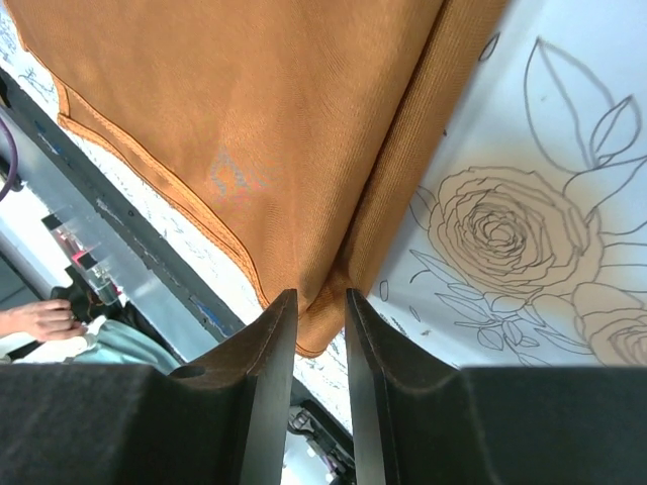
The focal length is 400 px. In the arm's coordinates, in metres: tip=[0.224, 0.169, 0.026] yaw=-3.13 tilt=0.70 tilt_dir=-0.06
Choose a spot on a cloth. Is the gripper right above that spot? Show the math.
Cloth: pixel (288, 135)
Spot straight below the gripper: (329, 288)
Offset right in the image ≈ -0.018 m
Offset up in the image ≈ 0.057 m
Image right, in the arm's axes = (cos(yaw), sin(yaw)) = (cos(-3.13), sin(-3.13)) = (-1.000, -0.012)
Image up, in the arm's axes = (-sin(yaw), cos(yaw)) = (0.012, -1.000)
Move = offset right * image right + offset up * image up = -0.018 * (-1.000, -0.012) + 0.057 * (0.012, -1.000) = (0.019, -0.057) m
Goal = tip + move = (0.224, 0.169) + (0.019, -0.057) = (0.243, 0.112) m
Distance to move = sqrt(0.019^2 + (-0.057)^2) = 0.060 m
Lined up (within 0.02 m)? 0.060 >= 0.02, so no
